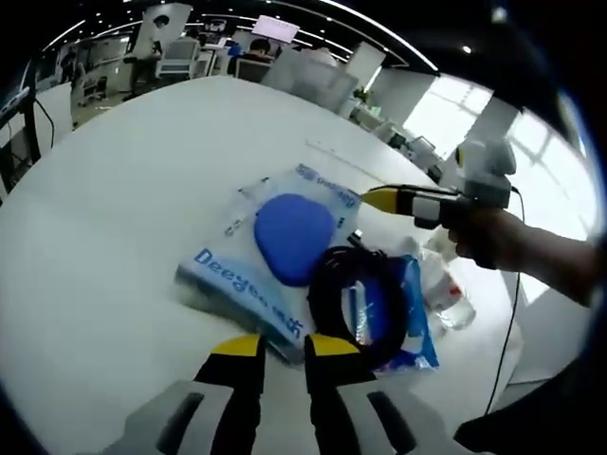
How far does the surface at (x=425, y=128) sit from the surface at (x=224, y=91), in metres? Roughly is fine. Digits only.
3.99
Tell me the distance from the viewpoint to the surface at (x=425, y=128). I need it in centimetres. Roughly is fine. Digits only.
281
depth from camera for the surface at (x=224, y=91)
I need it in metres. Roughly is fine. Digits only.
0.45
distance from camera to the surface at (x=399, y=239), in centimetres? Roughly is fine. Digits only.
27
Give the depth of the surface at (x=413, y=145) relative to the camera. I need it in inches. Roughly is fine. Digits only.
81
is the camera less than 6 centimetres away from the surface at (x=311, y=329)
No.
